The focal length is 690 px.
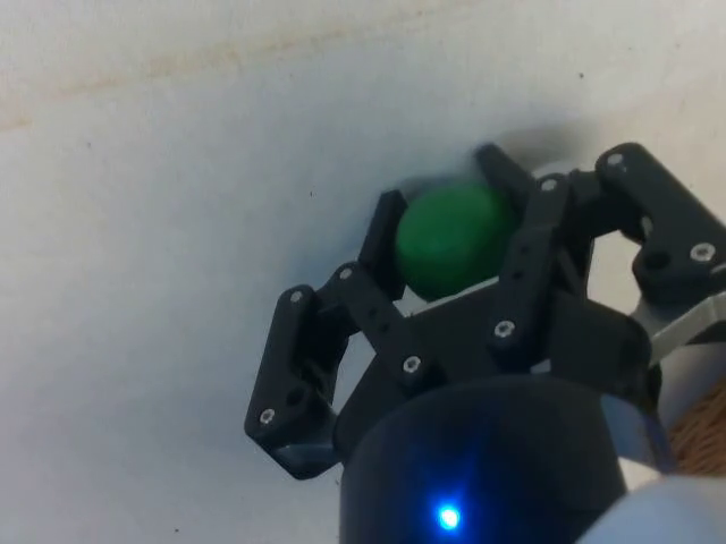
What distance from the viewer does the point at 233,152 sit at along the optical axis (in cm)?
24.9

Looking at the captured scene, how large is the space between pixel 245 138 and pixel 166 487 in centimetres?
23.7

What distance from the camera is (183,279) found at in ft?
0.954

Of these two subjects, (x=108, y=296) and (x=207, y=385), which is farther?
(x=207, y=385)

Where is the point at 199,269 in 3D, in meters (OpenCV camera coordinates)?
(-0.069, -0.006, 0.287)

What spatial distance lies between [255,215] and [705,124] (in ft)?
0.533

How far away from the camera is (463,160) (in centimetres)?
24.7

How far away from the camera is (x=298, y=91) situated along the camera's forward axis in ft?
0.761

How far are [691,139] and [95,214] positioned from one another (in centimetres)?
22.0

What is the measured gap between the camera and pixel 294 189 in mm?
258

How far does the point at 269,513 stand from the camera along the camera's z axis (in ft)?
1.349

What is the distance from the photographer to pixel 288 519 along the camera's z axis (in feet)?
1.358

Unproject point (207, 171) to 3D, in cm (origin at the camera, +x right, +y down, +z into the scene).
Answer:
(-5.8, -4.1, 25.5)

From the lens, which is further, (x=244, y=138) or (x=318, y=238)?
(x=318, y=238)

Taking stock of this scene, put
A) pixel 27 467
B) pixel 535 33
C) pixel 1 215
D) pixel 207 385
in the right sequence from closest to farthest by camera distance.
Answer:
pixel 535 33 → pixel 1 215 → pixel 207 385 → pixel 27 467

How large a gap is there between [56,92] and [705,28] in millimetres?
211

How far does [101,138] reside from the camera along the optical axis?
0.248 meters

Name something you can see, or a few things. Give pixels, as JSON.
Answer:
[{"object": "ball", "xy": [453, 235]}]
